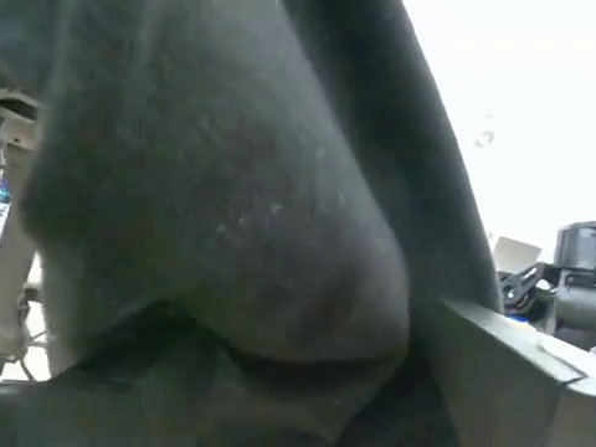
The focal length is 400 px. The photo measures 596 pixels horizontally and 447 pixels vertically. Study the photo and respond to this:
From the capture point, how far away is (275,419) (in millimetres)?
91

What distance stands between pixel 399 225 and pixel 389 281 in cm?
1.4

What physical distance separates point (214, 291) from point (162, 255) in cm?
1.2

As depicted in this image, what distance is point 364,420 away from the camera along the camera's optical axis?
0.097 m

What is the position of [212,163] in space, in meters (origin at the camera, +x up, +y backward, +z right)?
(0.012, -0.076, -0.016)

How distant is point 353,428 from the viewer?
3.83 inches

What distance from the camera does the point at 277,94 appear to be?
80 millimetres

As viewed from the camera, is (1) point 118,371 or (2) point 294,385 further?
(2) point 294,385

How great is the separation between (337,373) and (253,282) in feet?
0.100

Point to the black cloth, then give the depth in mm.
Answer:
(215, 211), 76 mm

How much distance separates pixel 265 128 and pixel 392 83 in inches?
1.24

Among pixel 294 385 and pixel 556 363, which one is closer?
pixel 556 363

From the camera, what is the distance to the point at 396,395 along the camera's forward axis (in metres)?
0.098

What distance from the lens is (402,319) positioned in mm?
92

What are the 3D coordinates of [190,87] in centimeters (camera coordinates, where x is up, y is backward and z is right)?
(2.6, -7.6, -2.1)

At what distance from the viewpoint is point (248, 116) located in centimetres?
7.8

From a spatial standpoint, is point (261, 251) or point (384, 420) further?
point (384, 420)

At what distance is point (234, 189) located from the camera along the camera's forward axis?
77mm
